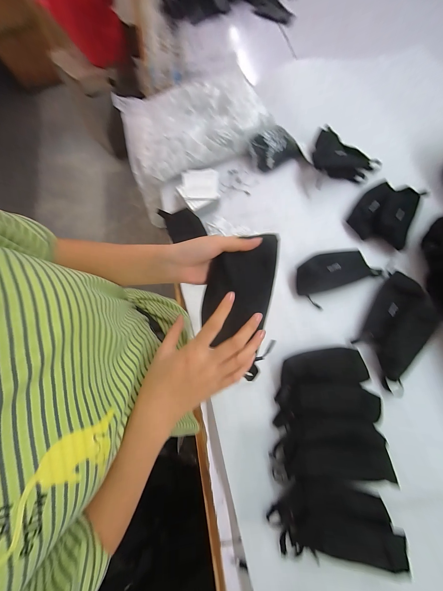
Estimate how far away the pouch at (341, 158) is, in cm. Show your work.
Endpoints: (320, 130), (376, 169)
Physical span ≈ 19.9 cm
Span in pixels = √((376 − 320)² + (169 − 130)²) = 68 px
Focal length ≈ 220 px
Depth = focal length × physical span ÷ span in pixels = 220 × 19.9 ÷ 68 = 64.4 cm
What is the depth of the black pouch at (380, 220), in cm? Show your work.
Endpoints: (385, 181), (363, 240)
Physical span ≈ 17.1 cm
Span in pixels = √((385 − 363)² + (240 − 181)²) = 63 px
Depth = focal length × physical span ÷ span in pixels = 220 × 17.1 ÷ 63 = 59.7 cm
